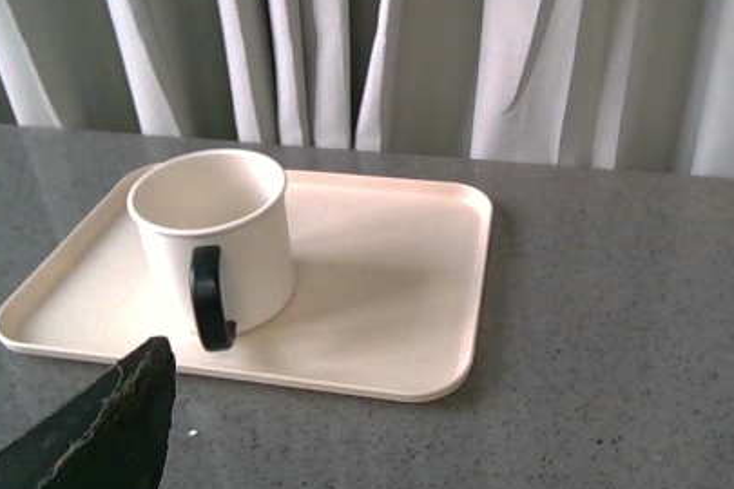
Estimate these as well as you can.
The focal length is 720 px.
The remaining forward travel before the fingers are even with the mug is 346 millimeters.
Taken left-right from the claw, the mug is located 151 millimeters to the left.
